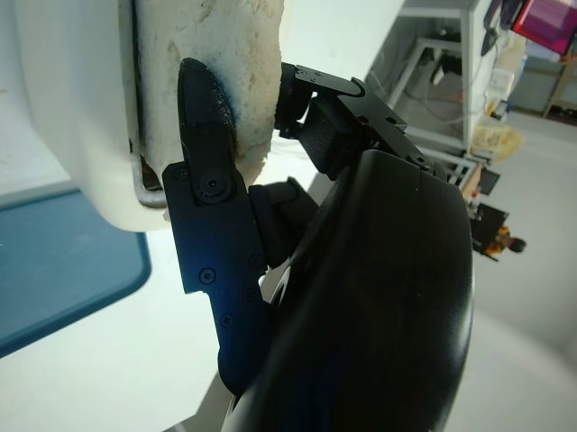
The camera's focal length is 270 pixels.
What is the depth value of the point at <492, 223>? 135.9 in, roughly.
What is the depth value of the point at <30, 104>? 9.2 in, roughly.
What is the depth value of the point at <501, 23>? 42.2 in, roughly.
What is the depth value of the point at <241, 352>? 2.7 in, roughly.
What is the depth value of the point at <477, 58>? 42.7 in, roughly.
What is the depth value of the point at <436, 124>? 98.8 in, roughly.
